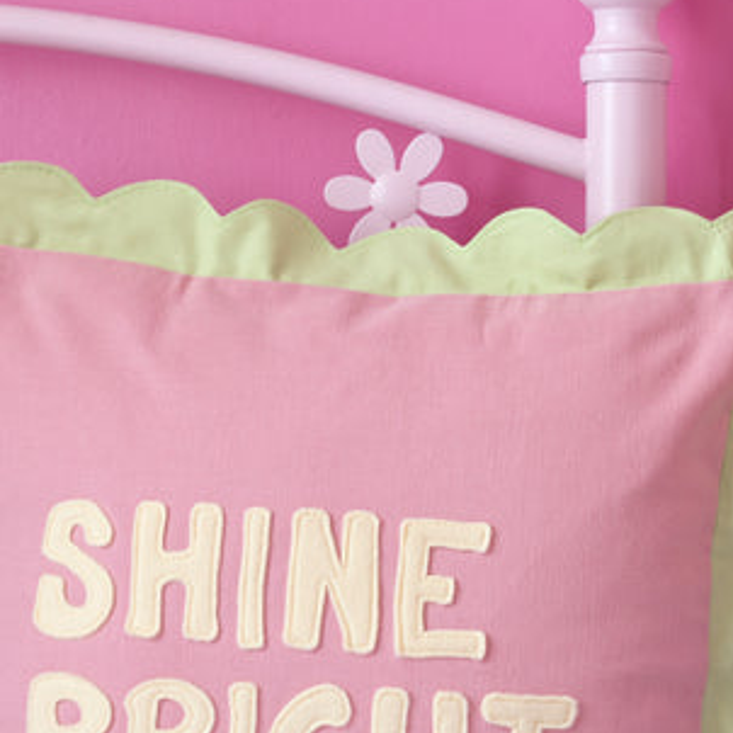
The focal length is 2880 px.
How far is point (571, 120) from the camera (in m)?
1.530
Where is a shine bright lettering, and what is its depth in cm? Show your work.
Location: (239, 714)
Edges: (35, 622), (574, 719)
Apparent span = sqrt((574 - 35)**2 + (719 - 622)**2) = 548 px
Real span ~ 25.5 cm
Distance from the camera = focal length * real span / apparent span = 2880 * 25.5 / 548 = 134.0 cm
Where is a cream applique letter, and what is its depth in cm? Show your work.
Location: (433, 588)
Edges: (430, 654), (438, 520)
Apparent span = sqrt((438 - 430)**2 + (654 - 520)**2) = 134 px
Real span ~ 6.2 cm
Distance from the camera = focal length * real span / apparent span = 2880 * 6.2 / 134 = 133.3 cm
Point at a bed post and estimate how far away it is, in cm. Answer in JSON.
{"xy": [624, 42], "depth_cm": 146.8}
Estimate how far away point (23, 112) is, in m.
1.574
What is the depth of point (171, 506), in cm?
136.0
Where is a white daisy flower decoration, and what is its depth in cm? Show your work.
Location: (394, 185)
Edges: (326, 192), (459, 185)
Apparent span = sqrt((459 - 326)**2 + (192 - 185)**2) = 133 px
Real span ~ 7.0 cm
Distance from the camera = focal length * real span / apparent span = 2880 * 7.0 / 133 = 151.6 cm
